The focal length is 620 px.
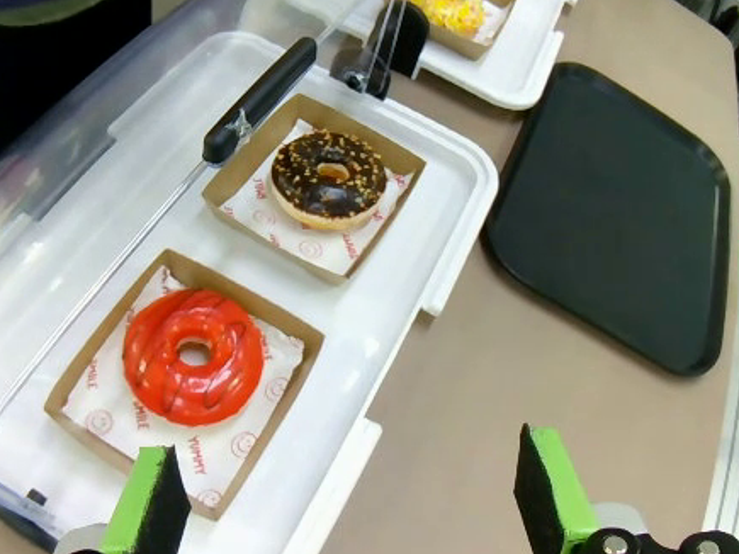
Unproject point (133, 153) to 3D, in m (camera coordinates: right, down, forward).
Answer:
(-0.195, -0.103, 0.480)

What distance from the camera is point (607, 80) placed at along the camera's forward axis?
68.5 cm

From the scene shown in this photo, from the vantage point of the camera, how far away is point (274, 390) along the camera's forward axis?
407 millimetres

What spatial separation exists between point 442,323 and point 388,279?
0.06 meters

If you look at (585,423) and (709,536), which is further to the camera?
(585,423)

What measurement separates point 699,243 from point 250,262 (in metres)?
0.47

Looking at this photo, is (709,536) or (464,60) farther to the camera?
(464,60)

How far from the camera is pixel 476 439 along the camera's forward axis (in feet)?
1.43

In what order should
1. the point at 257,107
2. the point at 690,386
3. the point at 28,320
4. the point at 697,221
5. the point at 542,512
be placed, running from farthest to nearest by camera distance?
1. the point at 697,221
2. the point at 690,386
3. the point at 28,320
4. the point at 257,107
5. the point at 542,512

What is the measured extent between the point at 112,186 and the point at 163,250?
0.10m

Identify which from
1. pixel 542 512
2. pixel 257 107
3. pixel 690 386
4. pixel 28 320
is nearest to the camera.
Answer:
pixel 542 512

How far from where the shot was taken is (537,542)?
11.8cm

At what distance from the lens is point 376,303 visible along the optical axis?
46.6 centimetres

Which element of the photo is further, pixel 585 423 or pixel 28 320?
pixel 585 423

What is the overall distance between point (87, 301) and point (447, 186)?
0.32 meters

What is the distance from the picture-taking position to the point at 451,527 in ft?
1.31

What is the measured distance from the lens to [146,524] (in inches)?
4.16

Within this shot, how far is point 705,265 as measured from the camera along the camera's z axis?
58.7 centimetres

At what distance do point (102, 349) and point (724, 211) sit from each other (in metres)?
0.66

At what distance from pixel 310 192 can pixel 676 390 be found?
364 mm

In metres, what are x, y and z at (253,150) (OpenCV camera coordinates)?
(-0.093, -0.103, 0.488)

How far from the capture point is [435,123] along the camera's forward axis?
1.809ft

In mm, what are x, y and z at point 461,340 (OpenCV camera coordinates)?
(72, 49, 474)
